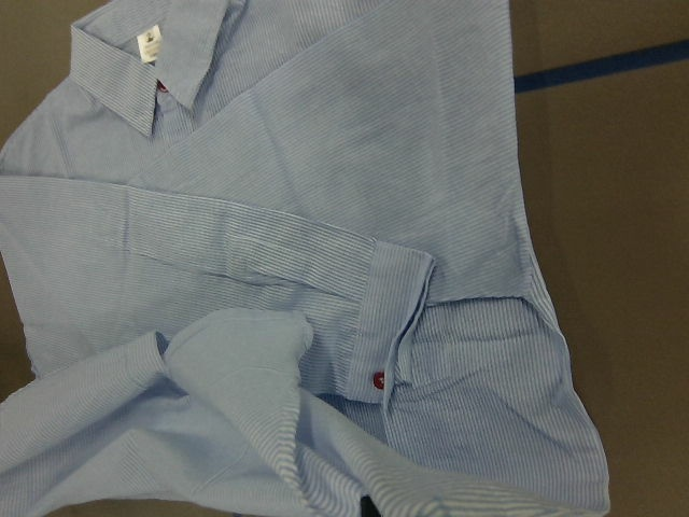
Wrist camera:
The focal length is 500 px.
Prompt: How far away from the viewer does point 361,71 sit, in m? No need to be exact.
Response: About 0.34 m from the camera.

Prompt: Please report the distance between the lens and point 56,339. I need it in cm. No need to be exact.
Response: Close to 52 cm.

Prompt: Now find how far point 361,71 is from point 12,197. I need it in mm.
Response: Straight line: 401 mm.

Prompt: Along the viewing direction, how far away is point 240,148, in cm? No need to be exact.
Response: Approximately 38 cm.

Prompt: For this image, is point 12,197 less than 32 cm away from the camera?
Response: no

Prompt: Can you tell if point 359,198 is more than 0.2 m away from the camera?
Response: yes

